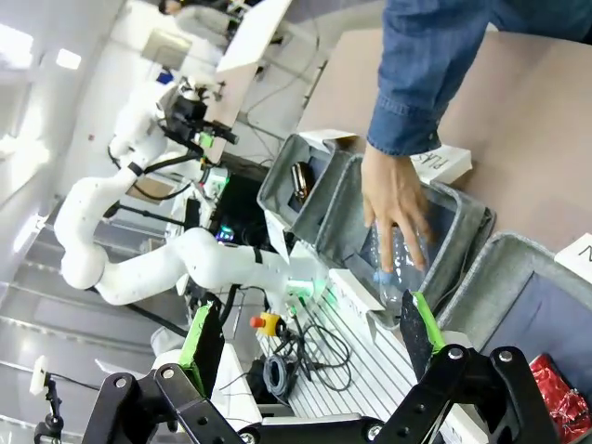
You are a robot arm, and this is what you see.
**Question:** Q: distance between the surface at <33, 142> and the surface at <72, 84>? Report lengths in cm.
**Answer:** About 114.6 cm

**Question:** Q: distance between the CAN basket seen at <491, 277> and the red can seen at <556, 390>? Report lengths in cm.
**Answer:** About 17.5 cm

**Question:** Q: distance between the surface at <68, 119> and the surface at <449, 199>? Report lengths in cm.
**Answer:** About 501.9 cm

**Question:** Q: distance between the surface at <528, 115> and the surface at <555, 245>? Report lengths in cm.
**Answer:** About 21.1 cm

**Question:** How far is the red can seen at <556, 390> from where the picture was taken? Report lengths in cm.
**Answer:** About 27.0 cm

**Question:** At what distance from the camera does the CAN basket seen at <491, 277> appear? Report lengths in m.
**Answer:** About 0.389 m

